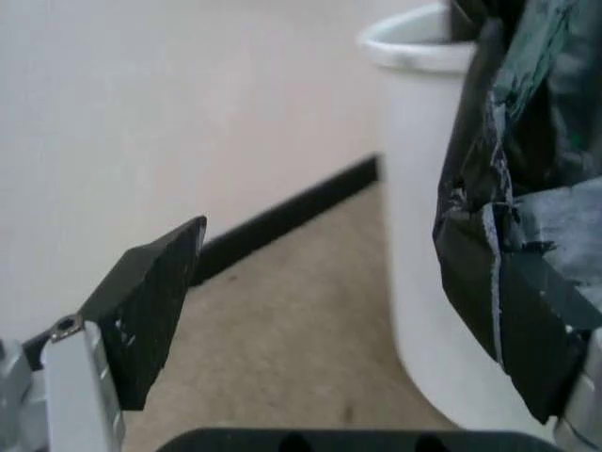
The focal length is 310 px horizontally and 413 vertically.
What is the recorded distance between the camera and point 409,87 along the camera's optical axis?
20.4cm

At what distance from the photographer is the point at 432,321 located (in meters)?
0.265

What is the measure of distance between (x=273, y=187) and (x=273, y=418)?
12.58 inches

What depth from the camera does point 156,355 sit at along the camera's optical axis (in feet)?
0.300

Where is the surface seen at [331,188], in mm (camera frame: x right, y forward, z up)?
(67, 642, 60)

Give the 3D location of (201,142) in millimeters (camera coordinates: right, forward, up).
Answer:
(-156, 486, 101)

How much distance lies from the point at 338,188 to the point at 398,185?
1.313ft

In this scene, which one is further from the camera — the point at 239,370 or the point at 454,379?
the point at 239,370

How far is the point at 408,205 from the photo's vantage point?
24.5cm

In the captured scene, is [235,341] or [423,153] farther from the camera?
[235,341]

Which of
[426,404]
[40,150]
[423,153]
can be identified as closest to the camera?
[423,153]

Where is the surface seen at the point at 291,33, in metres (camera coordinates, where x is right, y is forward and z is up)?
(-0.015, 0.521, 0.249)

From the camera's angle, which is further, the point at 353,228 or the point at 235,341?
the point at 353,228

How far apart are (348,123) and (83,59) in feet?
1.481

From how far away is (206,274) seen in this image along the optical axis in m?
0.539

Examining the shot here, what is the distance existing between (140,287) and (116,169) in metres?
0.419

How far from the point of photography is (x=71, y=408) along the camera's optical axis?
59mm

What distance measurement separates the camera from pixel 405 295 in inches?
11.28

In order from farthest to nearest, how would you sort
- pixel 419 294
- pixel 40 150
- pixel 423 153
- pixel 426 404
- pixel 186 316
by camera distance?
pixel 186 316 → pixel 40 150 → pixel 426 404 → pixel 419 294 → pixel 423 153

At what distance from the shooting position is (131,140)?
0.433m

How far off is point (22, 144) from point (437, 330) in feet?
1.626

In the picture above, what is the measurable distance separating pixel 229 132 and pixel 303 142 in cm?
14.7

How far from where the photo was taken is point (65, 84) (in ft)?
1.246
